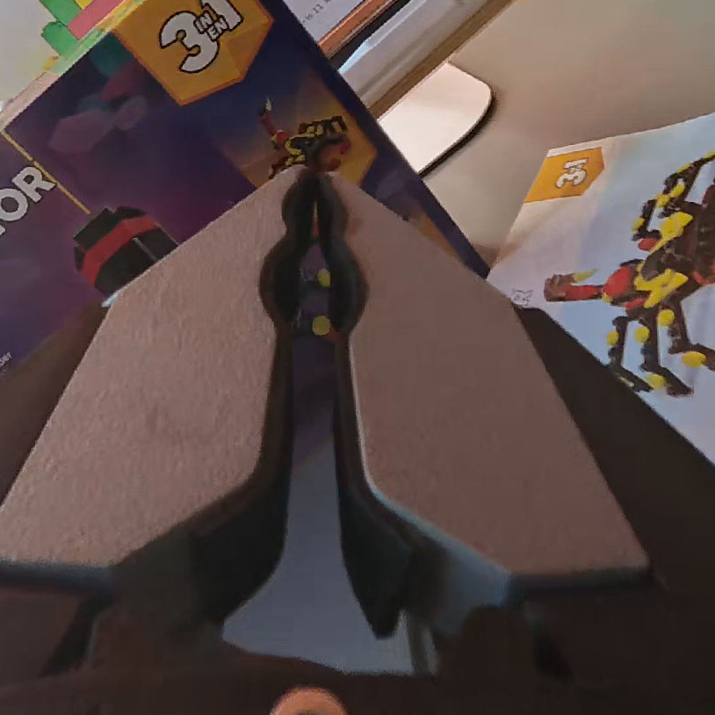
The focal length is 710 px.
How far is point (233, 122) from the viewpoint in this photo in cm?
18.1

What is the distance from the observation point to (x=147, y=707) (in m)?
0.055

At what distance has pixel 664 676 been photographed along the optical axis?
0.209 feet

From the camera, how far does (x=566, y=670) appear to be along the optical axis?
0.210 ft

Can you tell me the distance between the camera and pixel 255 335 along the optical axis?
0.091 metres
